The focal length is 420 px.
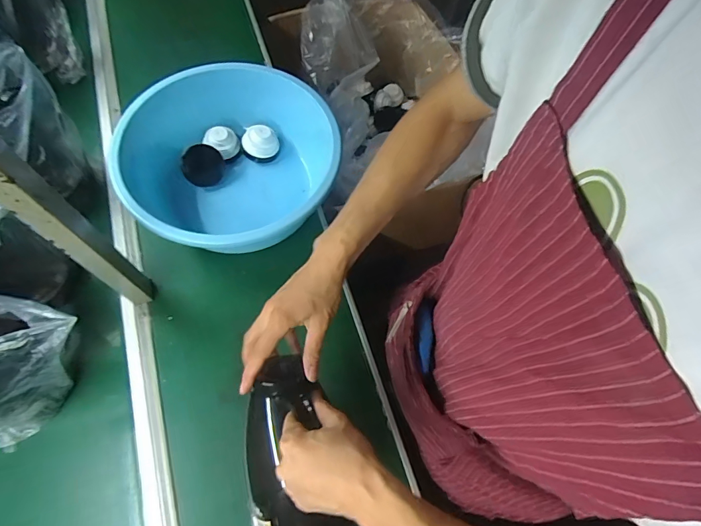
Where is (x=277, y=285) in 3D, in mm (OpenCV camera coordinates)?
(-128, 39, 726)

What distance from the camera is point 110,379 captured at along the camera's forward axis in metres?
0.682

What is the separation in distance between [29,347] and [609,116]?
23.09 inches

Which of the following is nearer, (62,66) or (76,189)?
(76,189)

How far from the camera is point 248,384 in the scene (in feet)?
1.514

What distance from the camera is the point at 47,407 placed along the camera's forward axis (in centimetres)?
59.2

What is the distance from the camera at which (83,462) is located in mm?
601

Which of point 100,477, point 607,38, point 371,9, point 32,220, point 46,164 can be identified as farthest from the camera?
point 371,9

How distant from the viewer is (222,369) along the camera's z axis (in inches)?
26.48

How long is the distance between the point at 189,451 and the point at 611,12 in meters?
0.685

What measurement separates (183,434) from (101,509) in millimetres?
136

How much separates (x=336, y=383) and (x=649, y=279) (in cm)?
54.6

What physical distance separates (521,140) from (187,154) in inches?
25.45

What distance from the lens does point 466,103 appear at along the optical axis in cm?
40.1

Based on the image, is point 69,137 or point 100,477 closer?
point 100,477

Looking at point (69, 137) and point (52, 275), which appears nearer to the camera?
point (52, 275)

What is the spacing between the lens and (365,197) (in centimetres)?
45.4

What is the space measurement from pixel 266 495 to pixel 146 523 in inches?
6.38

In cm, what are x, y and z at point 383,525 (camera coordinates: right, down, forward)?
(2.7, 21.7, 34.3)

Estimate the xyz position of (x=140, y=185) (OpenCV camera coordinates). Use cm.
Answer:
(-37.1, -13.7, 73.3)

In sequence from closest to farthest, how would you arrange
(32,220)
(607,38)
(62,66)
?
(607,38), (32,220), (62,66)

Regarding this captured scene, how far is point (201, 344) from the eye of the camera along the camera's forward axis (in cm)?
68.0

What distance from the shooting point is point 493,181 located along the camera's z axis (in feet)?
1.093
